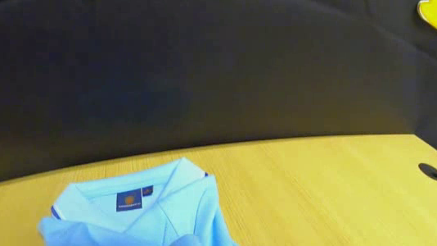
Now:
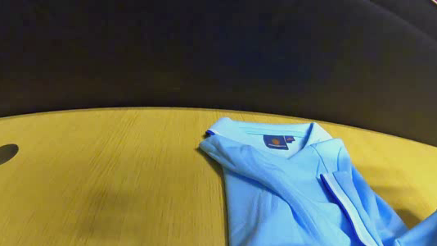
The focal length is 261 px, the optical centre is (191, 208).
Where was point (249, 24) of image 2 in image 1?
[55, 69]
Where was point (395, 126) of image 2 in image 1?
[307, 129]
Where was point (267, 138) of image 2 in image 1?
[120, 197]
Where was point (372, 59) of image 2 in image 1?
[240, 56]
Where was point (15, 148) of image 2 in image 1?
out of view
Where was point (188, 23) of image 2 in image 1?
out of view
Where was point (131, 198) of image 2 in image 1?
out of view
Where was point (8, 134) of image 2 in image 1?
out of view
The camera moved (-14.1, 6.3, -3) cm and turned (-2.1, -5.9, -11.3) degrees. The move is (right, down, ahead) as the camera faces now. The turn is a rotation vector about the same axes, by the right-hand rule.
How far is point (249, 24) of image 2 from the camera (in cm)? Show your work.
In image 1: (55, 69)
Lens distortion: too large to triangulate
Estimated depth: about 22.4 cm
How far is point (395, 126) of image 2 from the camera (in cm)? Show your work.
In image 1: (307, 129)
Lens distortion: too large to triangulate
Estimated depth: about 34.2 cm
